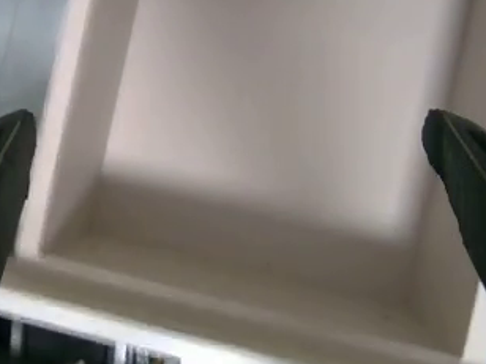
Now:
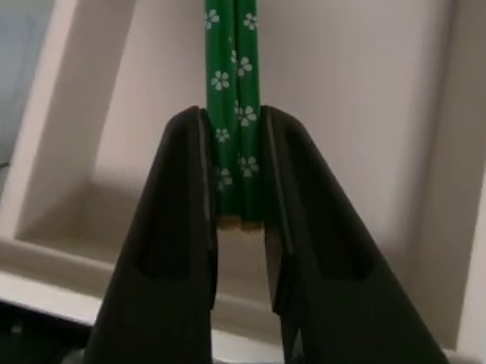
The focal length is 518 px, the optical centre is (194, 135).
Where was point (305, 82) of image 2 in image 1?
[319, 75]
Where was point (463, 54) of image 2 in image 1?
[482, 55]
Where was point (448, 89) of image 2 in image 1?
[464, 87]
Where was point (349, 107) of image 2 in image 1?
[362, 101]
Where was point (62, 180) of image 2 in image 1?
[76, 182]
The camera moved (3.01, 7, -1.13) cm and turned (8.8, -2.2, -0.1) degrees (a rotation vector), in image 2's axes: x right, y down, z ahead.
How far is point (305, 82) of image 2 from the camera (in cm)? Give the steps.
Match in image 1: (319, 75)
Lens distortion: small
With the camera's turn undone = (319, 75) rotated by (-8.8, 2.2, 0.1) degrees = (340, 155)
Shift in y = 155 - 82 = 73 px
Pixels from centre = 155 - 135 = 20 px
Depth = (focal length * move down - pixels from centre * move ahead) / shift = (518 * 7 - 20 * (-1.13)) / 73 = (3626 - (-22.6)) / 73 = 3648.6 / 73 = 50.0 cm
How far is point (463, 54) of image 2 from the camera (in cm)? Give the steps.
Match in image 1: (482, 55)
Lens distortion: small
With the camera's turn undone = (482, 55) rotated by (-8.8, 2.2, 0.1) degrees = (505, 135)
Shift in y = 135 - 54 = 81 px
Pixels from centre = 135 - 135 = 0 px
Depth = (focal length * move down - pixels from centre * move ahead) / shift = (518 * 7 - 0 * (-1.13)) / 81 = (3626 - 0) / 81 = 3626 / 81 = 44.8 cm
